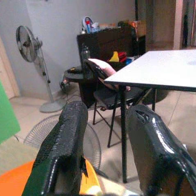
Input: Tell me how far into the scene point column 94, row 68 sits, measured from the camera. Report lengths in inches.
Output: 44.0 in.
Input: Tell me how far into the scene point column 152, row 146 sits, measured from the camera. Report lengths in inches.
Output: 2.6 in.
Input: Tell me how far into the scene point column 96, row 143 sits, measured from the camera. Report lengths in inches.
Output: 36.8 in.
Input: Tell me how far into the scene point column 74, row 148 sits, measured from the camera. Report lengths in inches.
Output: 2.4 in.
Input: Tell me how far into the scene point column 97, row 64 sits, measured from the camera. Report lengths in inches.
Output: 46.2 in.
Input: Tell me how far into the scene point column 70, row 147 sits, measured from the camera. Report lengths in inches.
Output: 2.4 in.
